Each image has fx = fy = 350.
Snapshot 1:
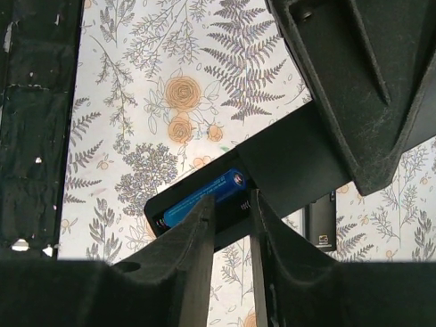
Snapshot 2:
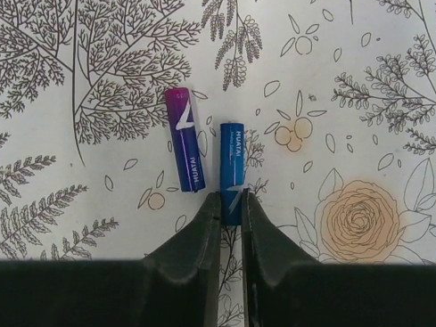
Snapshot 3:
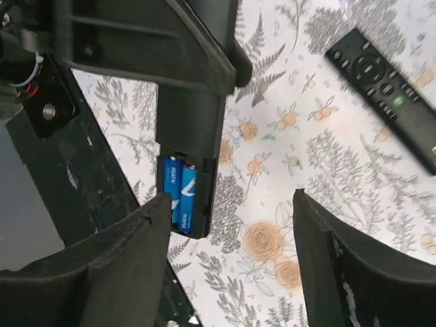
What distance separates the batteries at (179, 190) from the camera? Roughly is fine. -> 20 centimeters
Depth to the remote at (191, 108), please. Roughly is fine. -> 18 centimeters
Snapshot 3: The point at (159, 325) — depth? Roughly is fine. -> 41 centimeters
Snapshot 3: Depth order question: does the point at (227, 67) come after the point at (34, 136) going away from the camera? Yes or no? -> No
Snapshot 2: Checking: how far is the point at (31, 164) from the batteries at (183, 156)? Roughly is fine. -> 6 centimeters
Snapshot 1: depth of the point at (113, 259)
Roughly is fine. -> 39 centimeters
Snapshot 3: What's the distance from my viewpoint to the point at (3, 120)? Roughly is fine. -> 49 centimeters
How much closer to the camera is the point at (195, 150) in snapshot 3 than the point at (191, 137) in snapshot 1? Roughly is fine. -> 21 centimeters
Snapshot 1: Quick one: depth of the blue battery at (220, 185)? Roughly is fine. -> 15 centimeters
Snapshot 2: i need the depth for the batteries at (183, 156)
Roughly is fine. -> 14 centimeters
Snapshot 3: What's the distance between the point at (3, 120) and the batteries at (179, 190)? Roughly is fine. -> 40 centimeters
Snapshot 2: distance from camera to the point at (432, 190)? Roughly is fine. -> 16 centimeters
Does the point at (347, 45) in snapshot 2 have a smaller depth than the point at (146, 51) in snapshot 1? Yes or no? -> Yes
